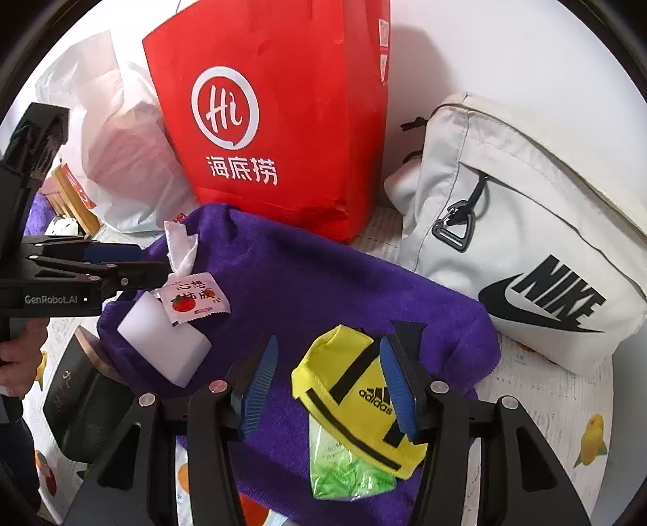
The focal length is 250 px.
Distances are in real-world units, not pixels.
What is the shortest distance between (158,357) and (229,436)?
0.147 meters

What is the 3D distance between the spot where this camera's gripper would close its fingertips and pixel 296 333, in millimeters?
88

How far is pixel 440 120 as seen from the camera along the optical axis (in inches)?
6.41

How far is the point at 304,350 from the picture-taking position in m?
0.201

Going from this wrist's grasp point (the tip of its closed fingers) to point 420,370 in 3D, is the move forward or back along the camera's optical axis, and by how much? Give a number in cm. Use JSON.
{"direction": "back", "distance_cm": 4.5}

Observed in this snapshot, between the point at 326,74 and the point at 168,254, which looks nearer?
the point at 326,74

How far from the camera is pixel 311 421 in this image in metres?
0.147

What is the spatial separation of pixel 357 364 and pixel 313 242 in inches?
4.81

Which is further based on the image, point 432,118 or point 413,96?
point 413,96

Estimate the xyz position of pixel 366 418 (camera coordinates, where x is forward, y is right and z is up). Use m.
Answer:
(0.136, 0.024, -0.089)

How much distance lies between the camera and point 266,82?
13.8 centimetres

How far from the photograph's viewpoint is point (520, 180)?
130mm

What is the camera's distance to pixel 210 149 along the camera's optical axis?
0.212 meters

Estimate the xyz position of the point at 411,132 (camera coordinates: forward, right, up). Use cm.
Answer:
(24.1, 9.5, 16.4)

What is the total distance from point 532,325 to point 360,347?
15.3 centimetres

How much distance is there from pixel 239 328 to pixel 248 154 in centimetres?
16.0

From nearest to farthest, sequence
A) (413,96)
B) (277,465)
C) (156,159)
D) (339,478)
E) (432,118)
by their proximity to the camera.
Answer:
(339,478) < (277,465) < (432,118) < (413,96) < (156,159)

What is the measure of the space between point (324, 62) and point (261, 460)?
28.4cm

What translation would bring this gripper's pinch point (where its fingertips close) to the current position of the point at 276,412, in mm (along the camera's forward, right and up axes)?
(40, -41, -70)

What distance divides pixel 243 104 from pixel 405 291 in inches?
8.26

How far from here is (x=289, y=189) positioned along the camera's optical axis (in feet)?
0.705

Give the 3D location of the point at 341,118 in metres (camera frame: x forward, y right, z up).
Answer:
(0.151, 0.009, 0.110)

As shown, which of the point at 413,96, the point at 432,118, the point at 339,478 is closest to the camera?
the point at 339,478

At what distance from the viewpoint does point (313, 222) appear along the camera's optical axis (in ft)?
0.780

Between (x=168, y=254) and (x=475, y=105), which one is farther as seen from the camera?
(x=168, y=254)

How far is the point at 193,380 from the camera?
18.1 cm

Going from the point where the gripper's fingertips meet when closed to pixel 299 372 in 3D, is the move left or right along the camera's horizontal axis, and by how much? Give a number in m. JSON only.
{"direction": "left", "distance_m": 0.019}
